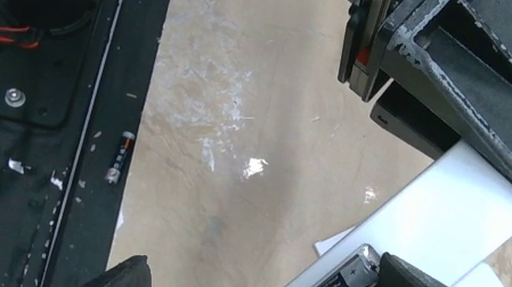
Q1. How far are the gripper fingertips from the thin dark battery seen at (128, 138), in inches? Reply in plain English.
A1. The thin dark battery seen at (128, 138) is 9.4in away.

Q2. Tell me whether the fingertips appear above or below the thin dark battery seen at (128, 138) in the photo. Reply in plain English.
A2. In the photo, the fingertips are below the thin dark battery seen at (128, 138).

